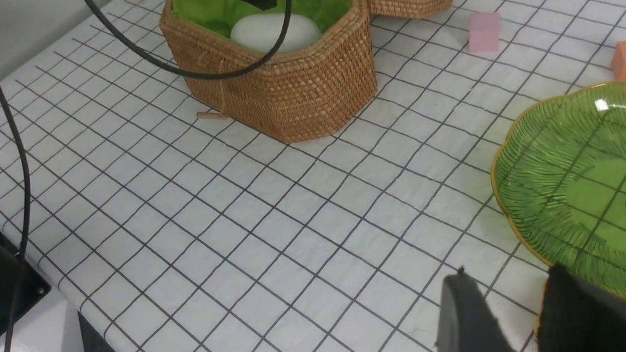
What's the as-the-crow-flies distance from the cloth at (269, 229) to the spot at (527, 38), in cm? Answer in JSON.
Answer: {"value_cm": 41.1}
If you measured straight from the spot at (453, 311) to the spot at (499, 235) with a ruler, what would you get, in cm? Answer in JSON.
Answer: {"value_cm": 43.6}
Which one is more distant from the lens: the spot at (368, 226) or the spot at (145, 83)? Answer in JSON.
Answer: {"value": "spot at (145, 83)"}
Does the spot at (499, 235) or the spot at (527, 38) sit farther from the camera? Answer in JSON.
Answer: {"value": "spot at (527, 38)"}
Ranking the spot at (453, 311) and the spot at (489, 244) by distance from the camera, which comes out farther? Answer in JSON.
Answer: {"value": "spot at (489, 244)"}
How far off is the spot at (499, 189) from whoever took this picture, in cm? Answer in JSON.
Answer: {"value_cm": 50.7}
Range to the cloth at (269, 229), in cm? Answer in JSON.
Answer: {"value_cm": 56.5}
